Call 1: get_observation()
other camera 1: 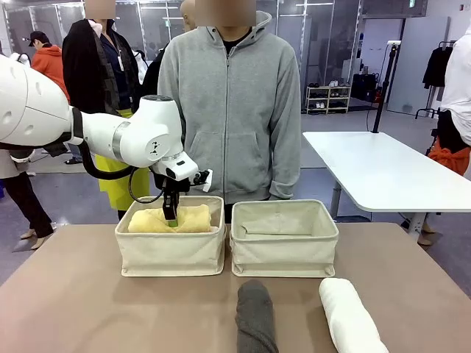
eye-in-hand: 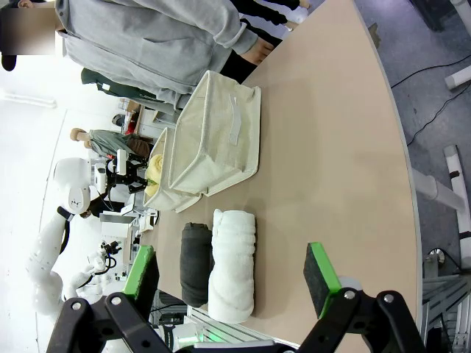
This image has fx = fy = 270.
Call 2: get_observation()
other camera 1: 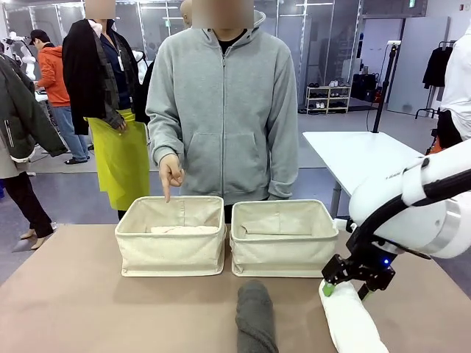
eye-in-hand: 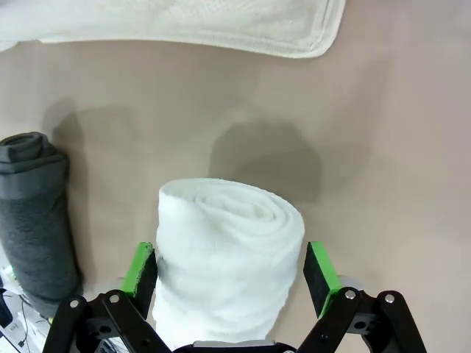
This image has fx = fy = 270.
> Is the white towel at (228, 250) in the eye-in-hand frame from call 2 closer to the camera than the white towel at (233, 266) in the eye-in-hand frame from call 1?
yes
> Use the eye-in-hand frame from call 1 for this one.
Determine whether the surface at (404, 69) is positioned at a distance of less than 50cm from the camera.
no
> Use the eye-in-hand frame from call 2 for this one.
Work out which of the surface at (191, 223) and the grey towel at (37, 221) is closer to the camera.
surface at (191, 223)
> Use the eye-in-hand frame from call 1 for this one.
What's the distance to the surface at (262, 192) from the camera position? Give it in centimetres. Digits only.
52.5
